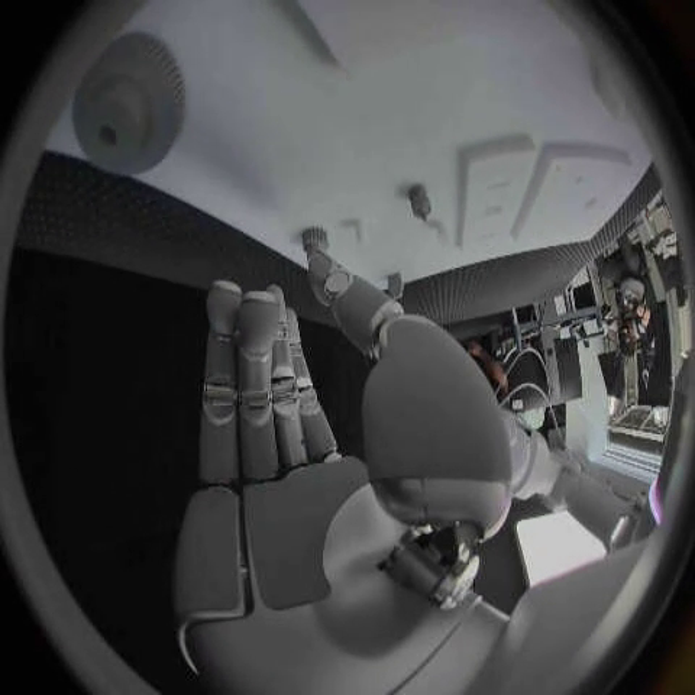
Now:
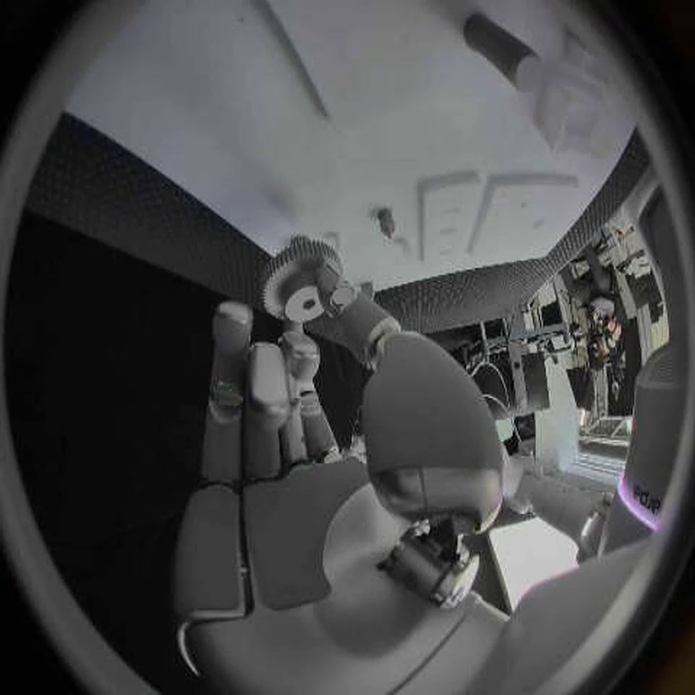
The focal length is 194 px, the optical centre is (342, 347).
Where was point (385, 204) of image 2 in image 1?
[417, 180]
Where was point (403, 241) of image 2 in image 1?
[438, 224]
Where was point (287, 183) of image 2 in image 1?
[288, 163]
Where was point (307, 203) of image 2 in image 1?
[318, 186]
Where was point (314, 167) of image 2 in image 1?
[322, 136]
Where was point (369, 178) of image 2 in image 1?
[397, 146]
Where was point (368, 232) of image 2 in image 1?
[397, 216]
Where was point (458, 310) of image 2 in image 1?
[493, 297]
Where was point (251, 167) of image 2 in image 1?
[239, 150]
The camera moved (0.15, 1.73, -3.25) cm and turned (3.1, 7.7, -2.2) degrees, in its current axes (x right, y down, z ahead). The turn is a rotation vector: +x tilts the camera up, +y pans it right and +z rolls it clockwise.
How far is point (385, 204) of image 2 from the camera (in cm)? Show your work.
Same point in image 1: (417, 180)
Lens distortion: too large to triangulate
Depth by eye ≈ 15.1 cm
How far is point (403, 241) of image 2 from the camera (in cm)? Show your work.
Same point in image 1: (438, 224)
Lens distortion: too large to triangulate
Depth by eye ≈ 19.8 cm
